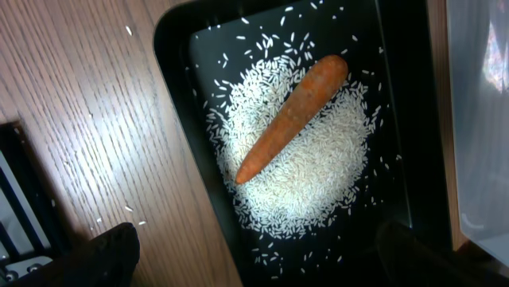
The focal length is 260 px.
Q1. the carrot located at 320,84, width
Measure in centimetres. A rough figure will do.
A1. Approximately 2 cm.

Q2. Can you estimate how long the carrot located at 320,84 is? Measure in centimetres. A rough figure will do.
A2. Approximately 13 cm.

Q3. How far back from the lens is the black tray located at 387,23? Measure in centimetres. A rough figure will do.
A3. Approximately 21 cm.

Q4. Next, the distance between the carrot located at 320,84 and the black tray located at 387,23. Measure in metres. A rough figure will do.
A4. Approximately 0.08 m.

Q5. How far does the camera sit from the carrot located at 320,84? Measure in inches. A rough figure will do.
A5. Approximately 8 in.

